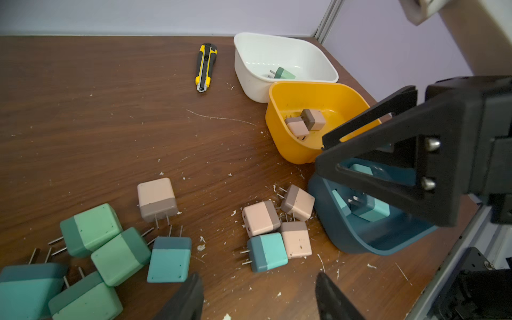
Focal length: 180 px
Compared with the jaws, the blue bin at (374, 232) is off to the right.
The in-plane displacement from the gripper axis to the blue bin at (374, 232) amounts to 21 centimetres right and 15 centimetres down.
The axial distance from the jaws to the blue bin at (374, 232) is 18 centimetres.
